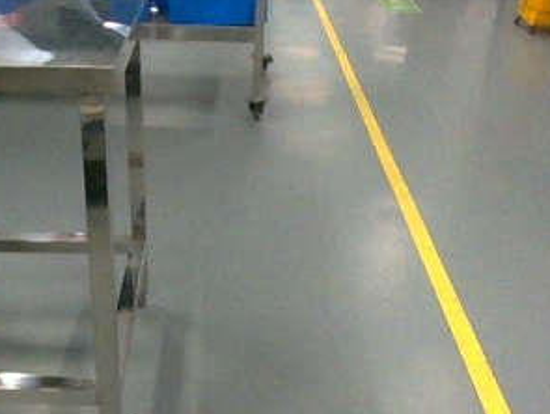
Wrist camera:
How far off is the spot at pixel <500, 398> from whoever took this picture?
The z-distance from the camera to the spot at pixel <500, 398> is 1.70 m.

Need depth of the spot at pixel <465, 372> from the camera.
The range from the camera to the spot at pixel <465, 372> is 1.78 m.

Give me the range from the camera to the spot at pixel <105, 47>.
The distance from the camera to the spot at pixel <105, 47> is 1.16 m.

Length of the straight line joining the spot at pixel <71, 392> and the spot at pixel <500, 398>?
In the real scene, the spot at pixel <71, 392> and the spot at pixel <500, 398> are separated by 0.96 m, point to point.

Estimate the camera's range to the spot at pixel <97, 260>.
Along the camera's viewing axis, the spot at pixel <97, 260> is 1.20 m out.

How far away does the spot at pixel <71, 392> sit from the point where this was shot?
In this image, the depth of the spot at pixel <71, 392> is roughly 1.33 m.

